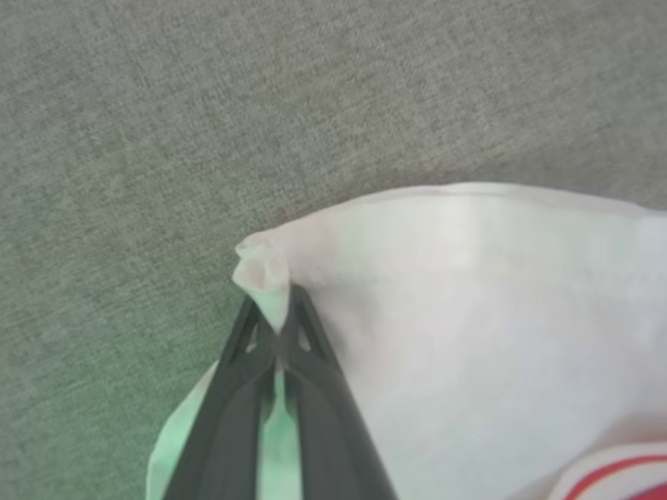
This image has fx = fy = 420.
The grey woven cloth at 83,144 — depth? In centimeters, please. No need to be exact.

Around 9 centimeters.

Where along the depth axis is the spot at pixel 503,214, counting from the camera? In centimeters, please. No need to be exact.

Around 10 centimeters.

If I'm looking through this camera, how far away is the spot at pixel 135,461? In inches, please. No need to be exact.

I'd say 4 inches.

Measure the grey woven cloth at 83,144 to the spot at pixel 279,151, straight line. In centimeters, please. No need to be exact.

Around 5 centimeters.

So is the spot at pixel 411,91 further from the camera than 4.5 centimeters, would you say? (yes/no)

Yes.

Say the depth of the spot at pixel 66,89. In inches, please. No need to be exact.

Roughly 4 inches.

